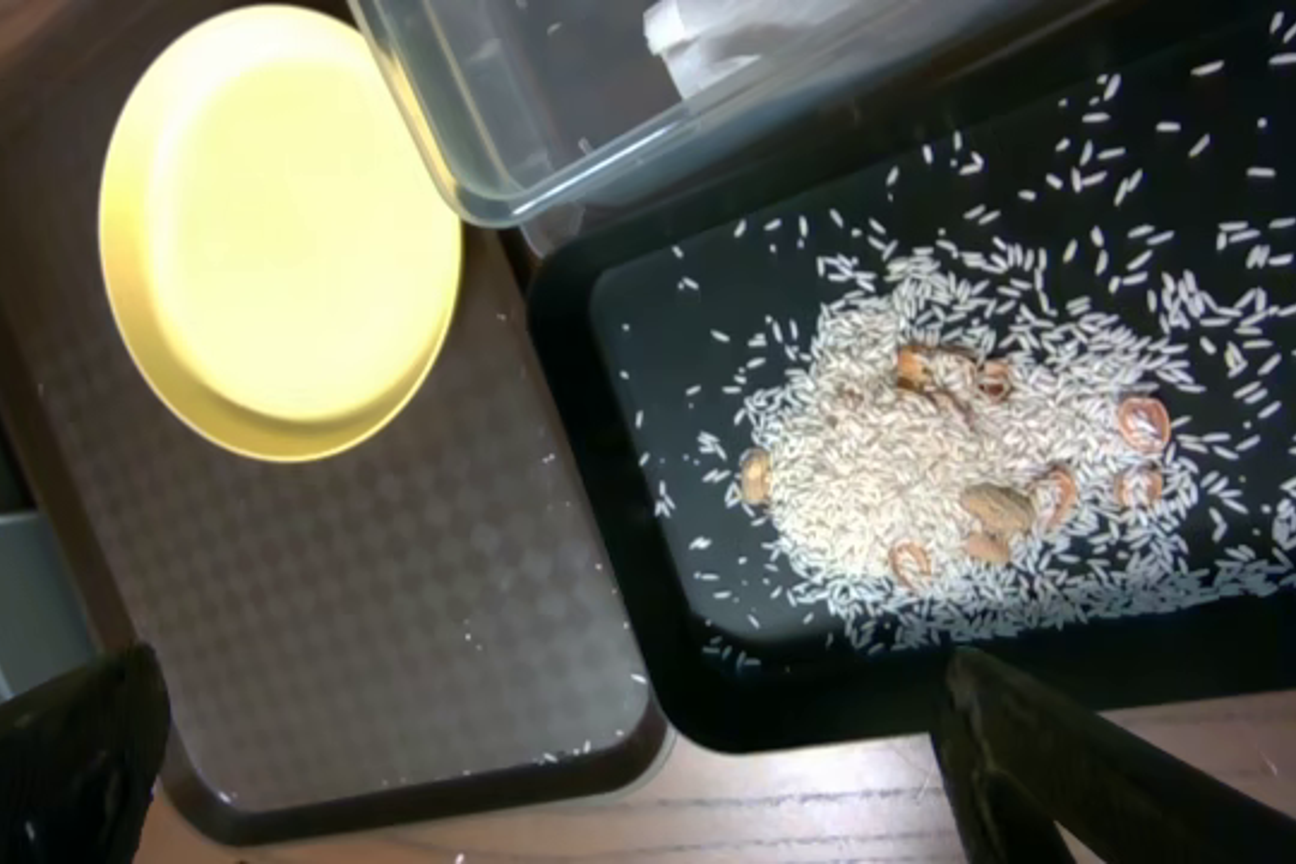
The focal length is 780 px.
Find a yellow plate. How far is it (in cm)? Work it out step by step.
Position in the image: (277, 224)
Edge pixels: (169, 49), (371, 436)
Span in the image = sqrt((371 - 169)**2 + (436 - 49)**2) = 437 px
Real span ~ 18.4 cm
Depth = focal length * real span / span in the image = 780 * 18.4 / 437 = 32.8 cm
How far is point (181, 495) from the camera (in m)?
0.39
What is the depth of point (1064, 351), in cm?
24.4
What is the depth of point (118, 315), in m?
0.36
